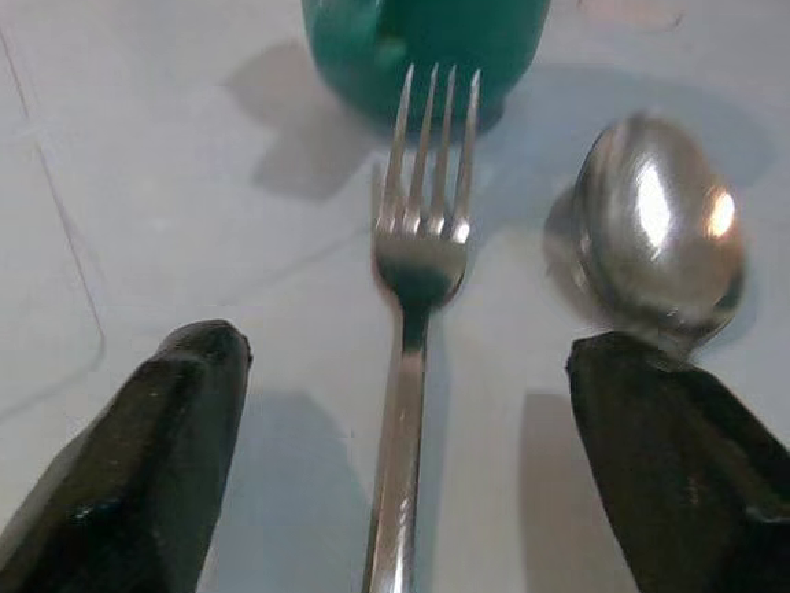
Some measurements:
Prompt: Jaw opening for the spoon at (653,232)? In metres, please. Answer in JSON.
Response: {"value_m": 0.038}

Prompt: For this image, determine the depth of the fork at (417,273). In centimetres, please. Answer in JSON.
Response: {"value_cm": 13.6}

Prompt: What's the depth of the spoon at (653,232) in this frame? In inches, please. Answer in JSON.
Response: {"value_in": 4.9}

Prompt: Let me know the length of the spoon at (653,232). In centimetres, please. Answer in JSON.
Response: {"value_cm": 5.5}

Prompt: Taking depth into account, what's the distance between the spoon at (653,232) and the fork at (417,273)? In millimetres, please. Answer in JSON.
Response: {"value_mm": 54}

